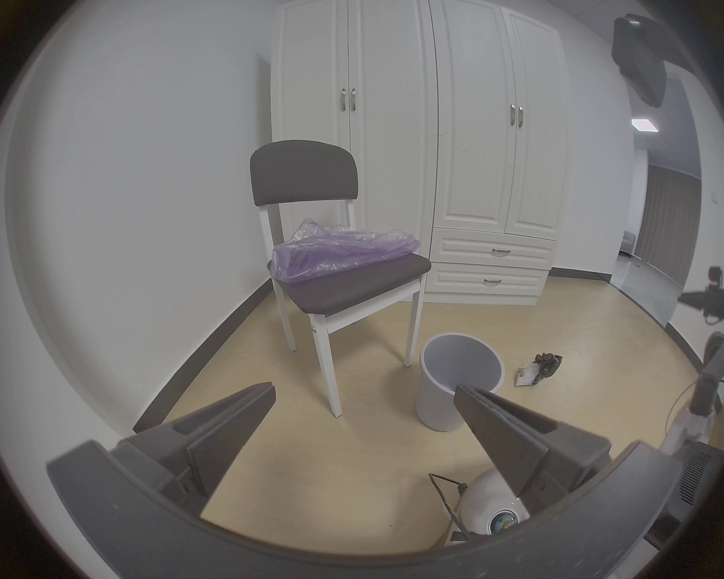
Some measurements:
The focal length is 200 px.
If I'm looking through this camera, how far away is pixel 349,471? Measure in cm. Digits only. 41.9
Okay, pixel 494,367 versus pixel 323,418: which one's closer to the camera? pixel 494,367
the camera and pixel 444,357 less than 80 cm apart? yes
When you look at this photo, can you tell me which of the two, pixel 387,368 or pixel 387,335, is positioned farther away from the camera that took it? pixel 387,335
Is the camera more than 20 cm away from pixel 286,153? yes
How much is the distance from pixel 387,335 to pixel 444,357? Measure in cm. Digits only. 35.9
